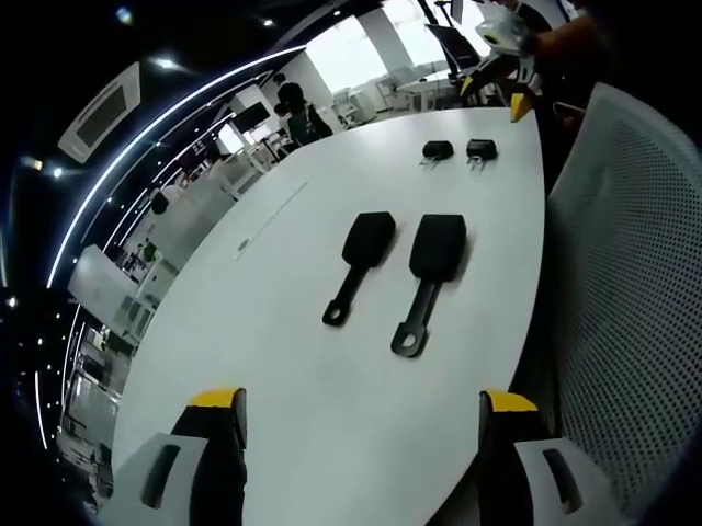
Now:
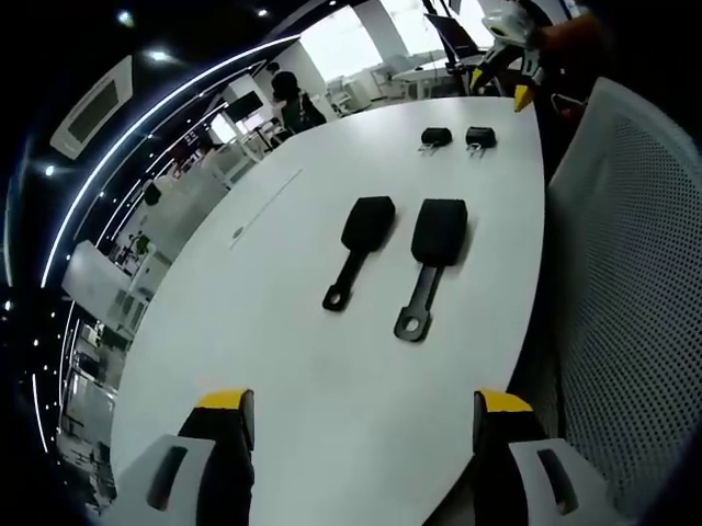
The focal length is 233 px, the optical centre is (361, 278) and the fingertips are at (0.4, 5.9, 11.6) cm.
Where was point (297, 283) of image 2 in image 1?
[299, 296]
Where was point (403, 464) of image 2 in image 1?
[399, 474]
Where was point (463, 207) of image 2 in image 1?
[461, 222]
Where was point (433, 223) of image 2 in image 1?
[432, 238]
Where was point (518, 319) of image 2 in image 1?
[515, 334]
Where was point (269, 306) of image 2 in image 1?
[272, 318]
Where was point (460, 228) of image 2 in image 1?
[458, 243]
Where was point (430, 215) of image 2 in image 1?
[428, 231]
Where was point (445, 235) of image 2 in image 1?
[443, 250]
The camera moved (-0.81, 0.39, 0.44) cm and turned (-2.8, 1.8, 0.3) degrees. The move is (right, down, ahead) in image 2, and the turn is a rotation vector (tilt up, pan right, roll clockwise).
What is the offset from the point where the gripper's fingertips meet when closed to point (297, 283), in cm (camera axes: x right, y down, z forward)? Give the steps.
Same point in image 1: (299, 296)
Lens distortion: small
Corrected for the turn = (299, 296) rotated by (2.8, -1.8, -0.3) degrees = (291, 285)
Parallax in x = 291 - 297 = -6 px, too small to triangulate
Estimated depth ≈ 30.1 cm
Right of the camera ≈ -8.5 cm
Down from the camera ≈ 0.6 cm
From the fingertips = (right, down, depth) - fingertips = (-8.5, 0.6, 30.1) - (0.4, 5.9, 11.6) = (-8.9, -5.3, 18.5) cm
Between the fingers? no
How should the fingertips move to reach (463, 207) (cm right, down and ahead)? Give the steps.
Same point in image 1: (461, 222)
Lens distortion: small
Corrected for the turn = (461, 222) rotated by (2.8, -1.8, -0.3) degrees = (453, 210)
Parallax in x = 453 - 463 = -10 px
Pixels from centre = 453 - 361 = 92 px
Depth = (focal length · move right - pixels from centre · move ahead) / parallax = (233 · (-0.81) - 92 · 0.44) / (-10) = (-188.73 - 40.48) / (-10) = -229.21 / (-10) = 22.9 cm
Right of the camera ≈ 11.2 cm
Down from the camera ≈ -7.8 cm
From the fingertips = (right, down, depth) - fingertips = (11.2, -7.8, 22.9) - (0.4, 5.9, 11.6) = (10.8, -13.7, 11.3) cm
Between the fingers? no
